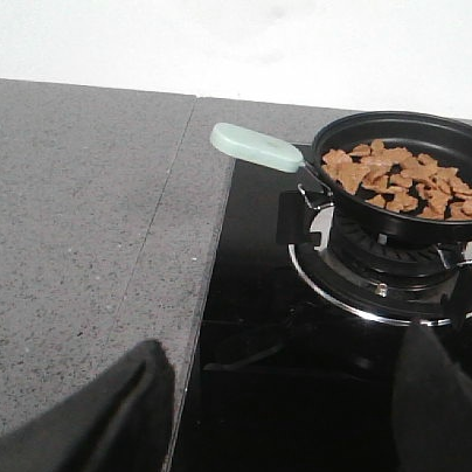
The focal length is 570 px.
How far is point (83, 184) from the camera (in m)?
0.532
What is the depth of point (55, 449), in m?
0.075
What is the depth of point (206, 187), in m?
0.542
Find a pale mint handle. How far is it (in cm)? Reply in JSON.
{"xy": [247, 145], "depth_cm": 36.7}
